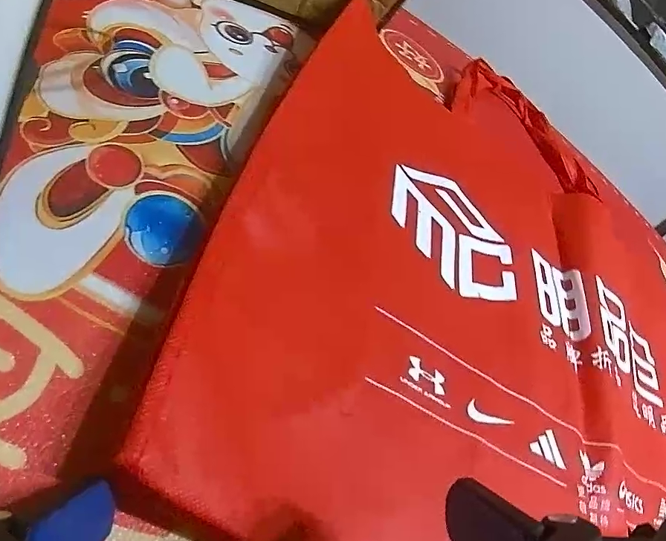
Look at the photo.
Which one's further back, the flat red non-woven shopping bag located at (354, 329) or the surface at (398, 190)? the surface at (398, 190)
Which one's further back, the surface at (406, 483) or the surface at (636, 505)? the surface at (636, 505)
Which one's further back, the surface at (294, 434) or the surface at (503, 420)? the surface at (503, 420)
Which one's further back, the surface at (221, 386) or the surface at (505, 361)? the surface at (505, 361)
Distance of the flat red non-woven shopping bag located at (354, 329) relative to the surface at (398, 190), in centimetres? around 11.6 cm
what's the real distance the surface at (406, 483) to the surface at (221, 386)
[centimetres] around 8.3 cm
